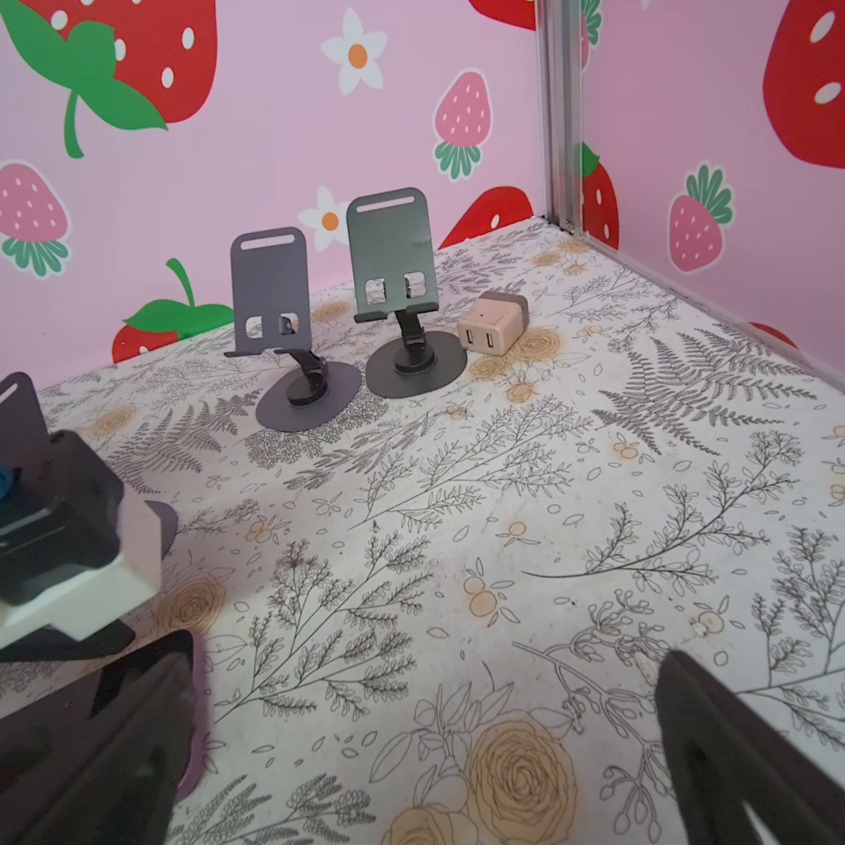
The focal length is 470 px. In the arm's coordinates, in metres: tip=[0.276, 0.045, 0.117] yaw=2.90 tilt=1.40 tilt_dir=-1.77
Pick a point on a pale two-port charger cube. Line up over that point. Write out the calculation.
Pale two-port charger cube: at (492, 324)
Going straight down, the gripper lands at: (495, 841)
Error right in the picture ≈ 0.036 m
Error up in the picture ≈ 0.271 m
Picture right, in the arm's axes = (cos(yaw), sin(yaw)) = (cos(2.90), sin(2.90)) = (-0.971, 0.239)
Picture up, in the arm's axes = (-sin(yaw), cos(yaw)) = (-0.239, -0.971)
Move = error right × picture right + error up × picture up = 0.036 × (-0.971, 0.239) + 0.271 × (-0.239, -0.971) = (-0.100, -0.255) m
Target = tip + move = (0.276, 0.045) + (-0.100, -0.255) = (0.176, -0.210) m
Length of the move = √((-0.100)² + (-0.255)²) = 0.274 m
Lined up already (within 0.02 m)? 0.274 ≥ 0.02, so no
